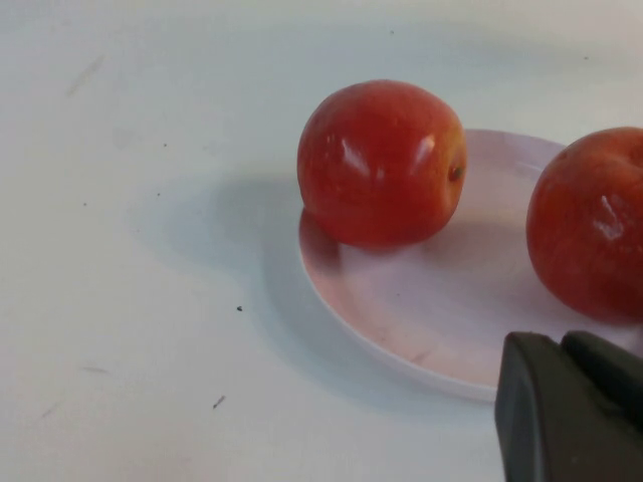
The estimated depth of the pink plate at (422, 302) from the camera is 0.278 m.
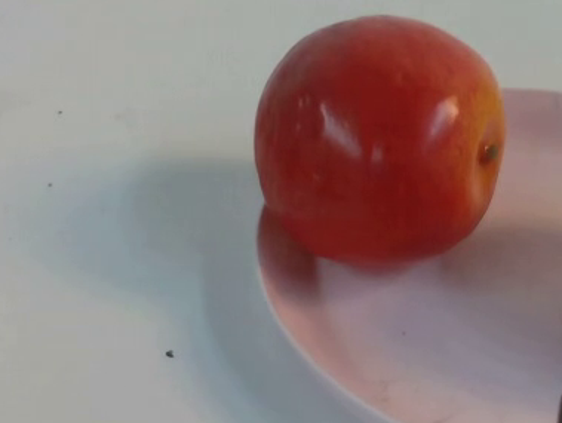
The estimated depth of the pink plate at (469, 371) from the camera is 0.267 m.
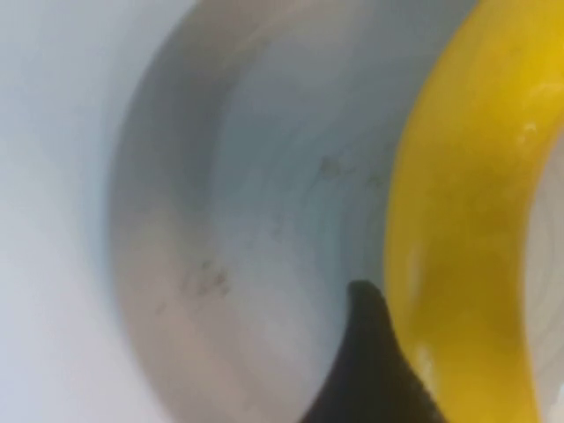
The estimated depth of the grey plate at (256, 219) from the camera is 0.174 m.
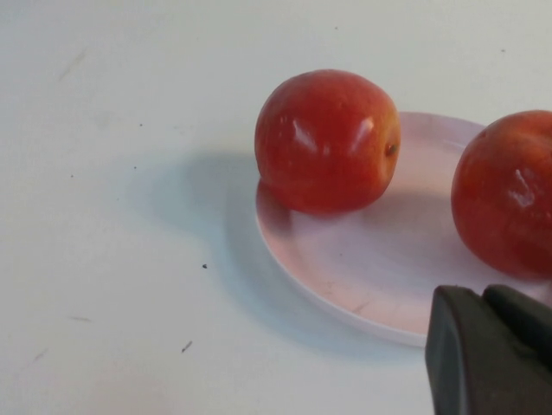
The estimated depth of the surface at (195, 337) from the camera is 0.245 m.
